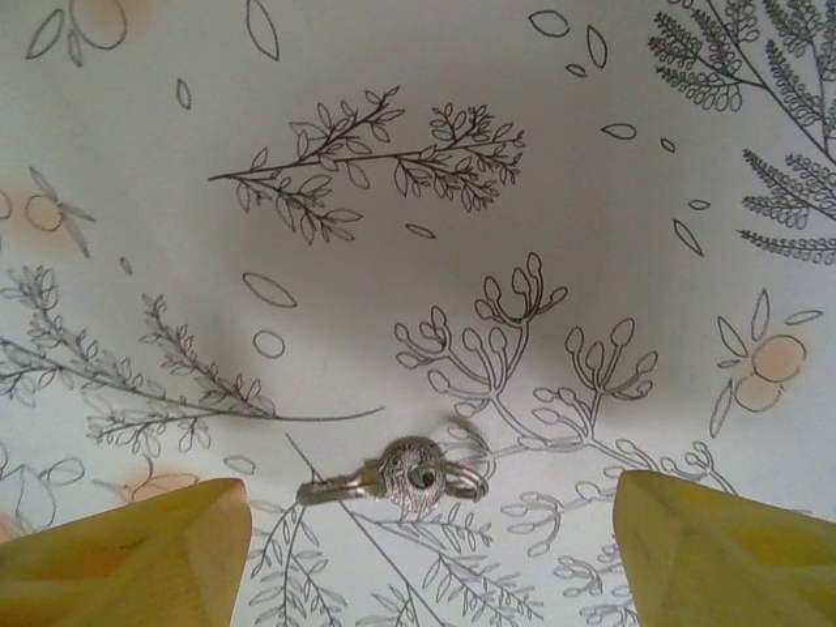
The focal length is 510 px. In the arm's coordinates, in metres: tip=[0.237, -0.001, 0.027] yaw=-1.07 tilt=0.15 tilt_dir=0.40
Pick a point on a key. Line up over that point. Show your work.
Key: pixel (385, 477)
Where the gripper would land: (430, 449)
Error right in the picture ≈ -0.010 m
Error up in the picture ≈ -0.007 m
Picture right, in the arm's axes = (cos(yaw), sin(yaw)) = (cos(-1.07), sin(-1.07)) = (0.480, -0.877)
Picture up, in the arm's axes = (-sin(yaw), cos(yaw)) = (0.877, 0.480)
Move = error right × picture right + error up × picture up = -0.010 × (0.480, -0.877) + (-0.007) × (0.877, 0.480) = (-0.011, 0.005) m
New position = tip + move = (0.237, -0.001) + (-0.011, 0.005) = (0.226, 0.004) m
Distance to move = √((-0.011)² + 0.005²) = 0.012 m
Lined up to begin with (within 0.02 m)? 0.012 < 0.02, so yes
